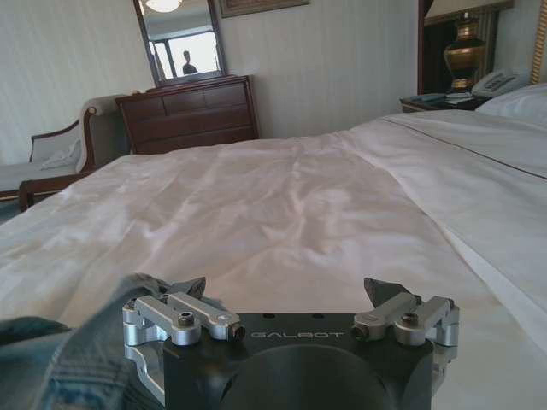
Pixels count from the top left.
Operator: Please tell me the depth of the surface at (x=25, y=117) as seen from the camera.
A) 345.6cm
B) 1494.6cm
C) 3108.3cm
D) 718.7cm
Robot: A
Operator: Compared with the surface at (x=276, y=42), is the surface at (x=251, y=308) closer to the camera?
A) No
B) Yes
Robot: B
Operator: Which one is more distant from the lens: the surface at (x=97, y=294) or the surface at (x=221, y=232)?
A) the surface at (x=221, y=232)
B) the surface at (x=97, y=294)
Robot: A
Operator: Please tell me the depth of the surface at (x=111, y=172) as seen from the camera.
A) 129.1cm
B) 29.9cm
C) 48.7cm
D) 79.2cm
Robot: A
